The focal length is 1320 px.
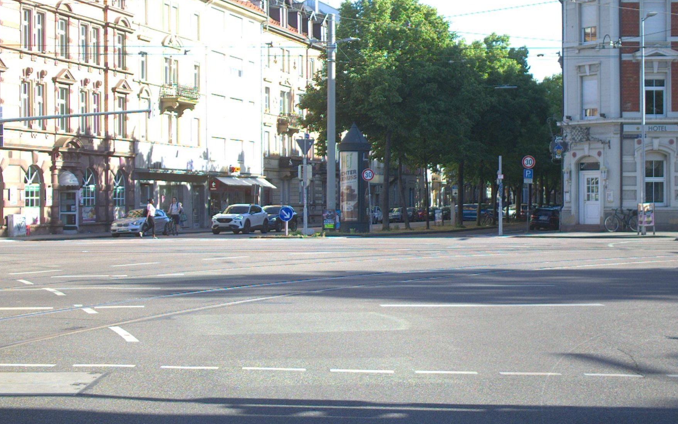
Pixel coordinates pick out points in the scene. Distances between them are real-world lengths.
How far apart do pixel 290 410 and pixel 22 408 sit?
1774mm

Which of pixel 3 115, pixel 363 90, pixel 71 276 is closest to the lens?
pixel 71 276

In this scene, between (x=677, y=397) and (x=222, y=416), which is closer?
(x=222, y=416)

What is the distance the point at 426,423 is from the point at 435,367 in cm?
269

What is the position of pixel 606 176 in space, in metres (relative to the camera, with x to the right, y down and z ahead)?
(11.92, -1.57, 58.84)

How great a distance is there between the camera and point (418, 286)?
1990 centimetres

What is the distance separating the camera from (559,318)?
15.6 metres

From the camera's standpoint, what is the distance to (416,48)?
223ft

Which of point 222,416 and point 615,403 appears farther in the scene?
point 615,403

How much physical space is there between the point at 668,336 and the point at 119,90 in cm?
6220

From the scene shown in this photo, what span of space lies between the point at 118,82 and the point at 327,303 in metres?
58.3

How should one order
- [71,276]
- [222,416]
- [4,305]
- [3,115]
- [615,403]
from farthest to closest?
[3,115] → [71,276] → [4,305] → [615,403] → [222,416]

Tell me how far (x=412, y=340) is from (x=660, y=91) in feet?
173

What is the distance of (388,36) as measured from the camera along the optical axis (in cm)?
6807

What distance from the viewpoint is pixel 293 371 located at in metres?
10.9

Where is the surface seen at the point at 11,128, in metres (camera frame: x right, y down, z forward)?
(-14.48, -3.65, 58.34)

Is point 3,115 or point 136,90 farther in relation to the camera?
point 136,90

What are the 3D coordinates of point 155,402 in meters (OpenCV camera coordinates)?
(-1.27, 1.31, 9.13)

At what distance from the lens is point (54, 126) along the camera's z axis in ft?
220

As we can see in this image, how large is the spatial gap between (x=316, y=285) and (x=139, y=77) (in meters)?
56.9

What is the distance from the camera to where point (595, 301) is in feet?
58.5

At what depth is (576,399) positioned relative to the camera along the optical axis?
32.0ft

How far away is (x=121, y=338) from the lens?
507 inches
